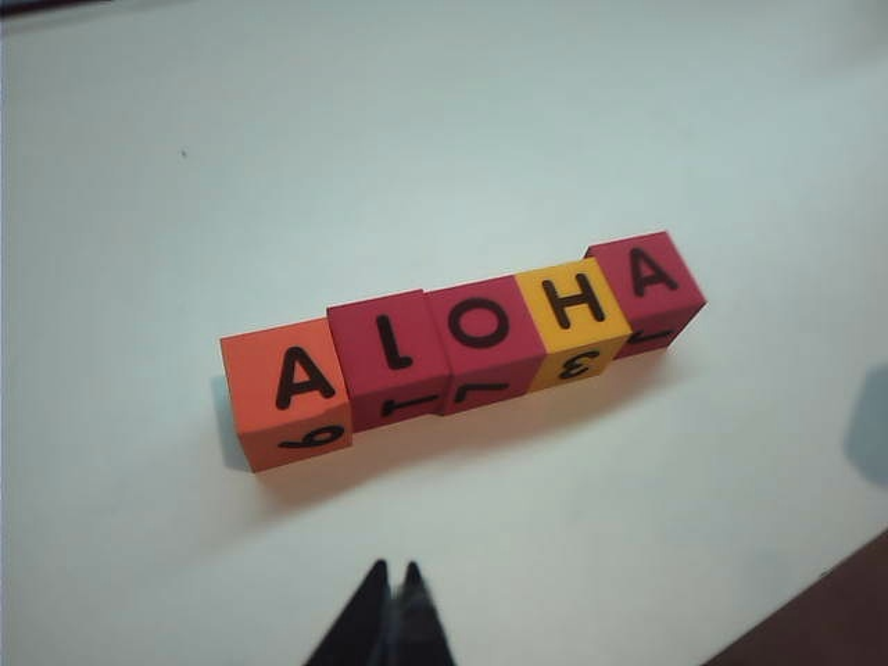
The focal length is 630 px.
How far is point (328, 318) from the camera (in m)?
0.307
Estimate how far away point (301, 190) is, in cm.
40.6
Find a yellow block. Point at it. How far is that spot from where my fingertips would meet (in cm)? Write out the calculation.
Where the fingertips would meet: pixel (394, 587), depth: about 9.5 cm
Yellow block: pixel (584, 329), depth: about 32.4 cm
Ahead = object depth - fingertip depth = 32.4 - 9.5 = 22.9 cm
Right of the fingertips: about 7.6 cm
Down from the fingertips: about -4.1 cm
Straight-line distance = sqrt(ahead^2 + right^2 + down^2) = sqrt(22.9^2 + 7.6^2 + (-4.1)^2) = 24.5 cm
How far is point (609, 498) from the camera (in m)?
0.334
